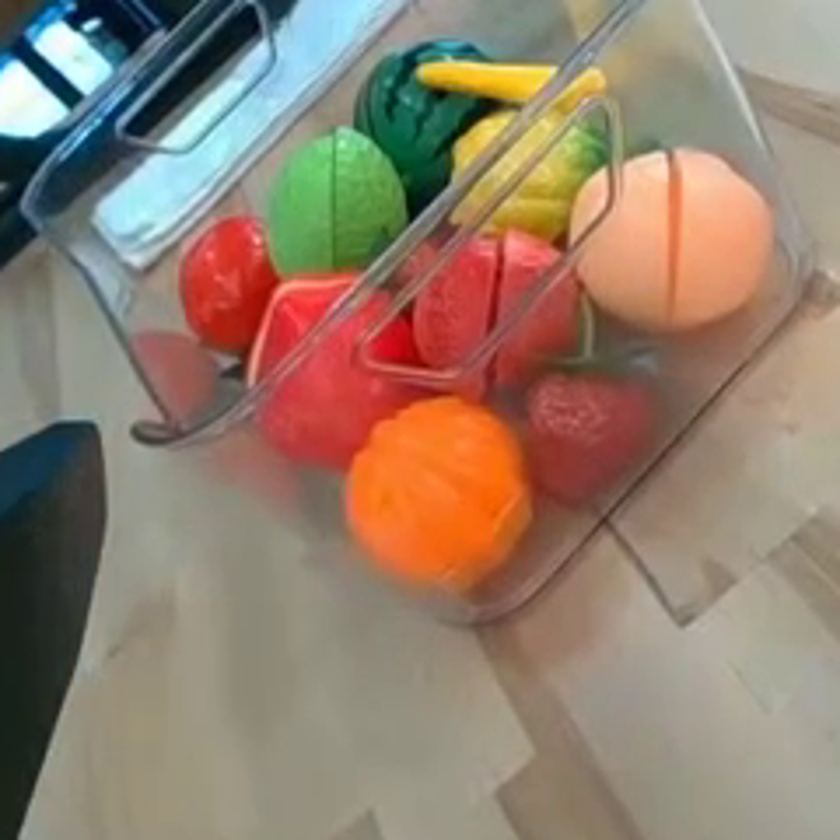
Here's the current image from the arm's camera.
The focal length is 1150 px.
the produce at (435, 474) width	44 millimeters
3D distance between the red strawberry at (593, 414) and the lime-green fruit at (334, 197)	126 millimeters
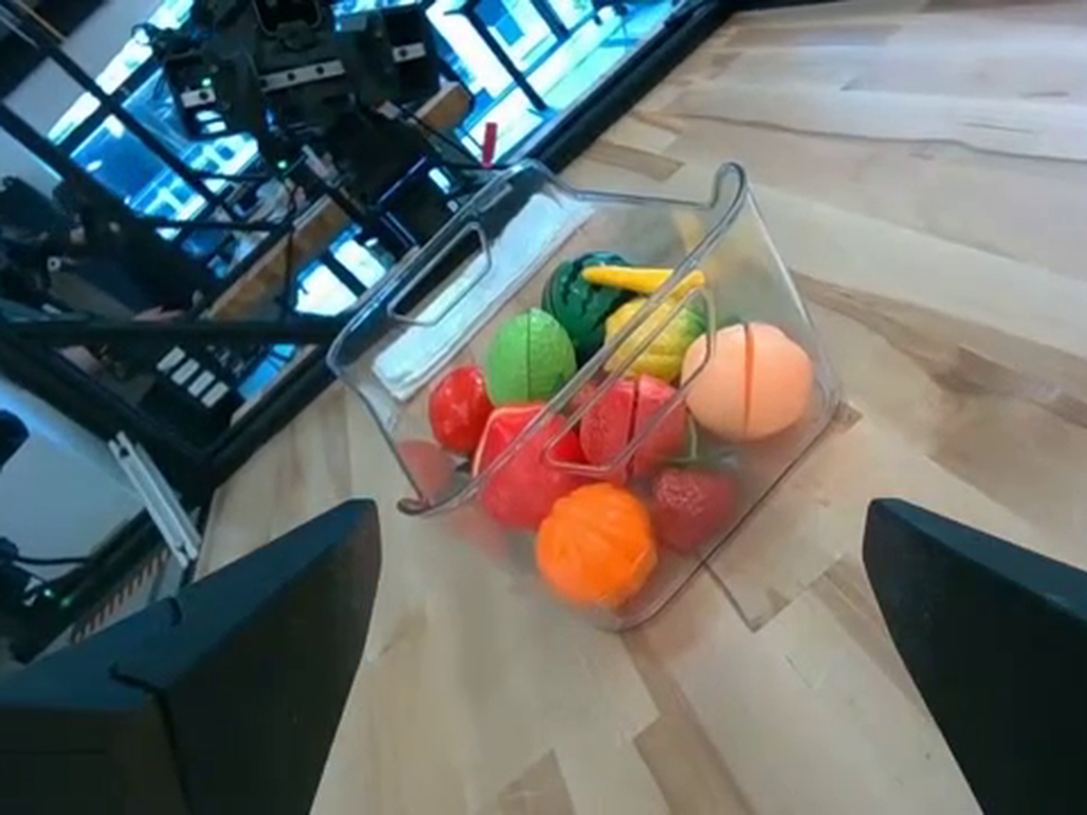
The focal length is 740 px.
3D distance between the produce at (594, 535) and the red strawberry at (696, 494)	43 millimeters
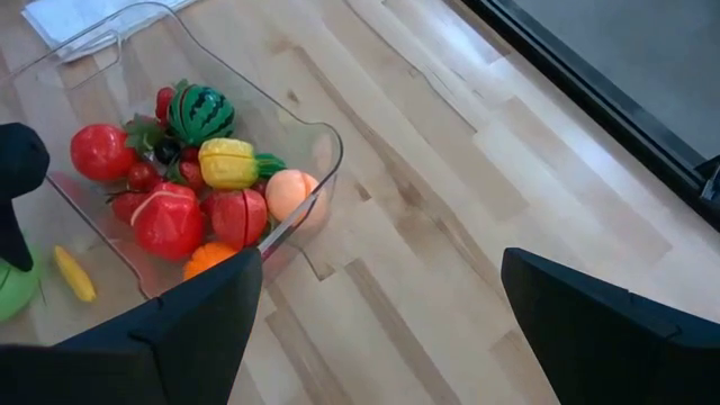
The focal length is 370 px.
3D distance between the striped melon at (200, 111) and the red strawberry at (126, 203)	106 millimeters
